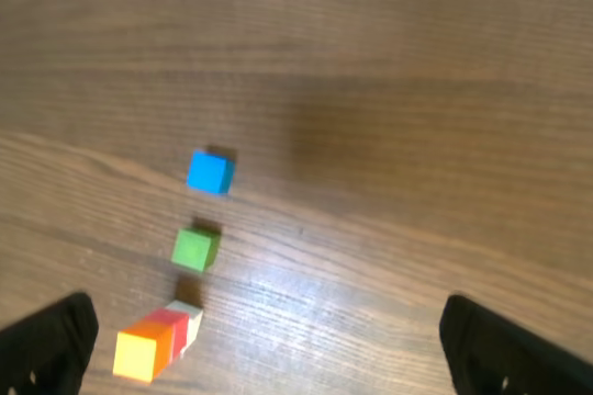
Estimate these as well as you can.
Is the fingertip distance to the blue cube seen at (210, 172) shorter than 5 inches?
No.
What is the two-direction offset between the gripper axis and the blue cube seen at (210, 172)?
1.9 inches to the left, 1.5 inches down.
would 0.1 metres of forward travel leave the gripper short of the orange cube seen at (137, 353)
No.
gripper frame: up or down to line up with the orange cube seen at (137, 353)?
Down.
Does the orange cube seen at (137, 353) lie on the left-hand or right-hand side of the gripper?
Left.
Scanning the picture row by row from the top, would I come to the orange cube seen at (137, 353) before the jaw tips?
No.
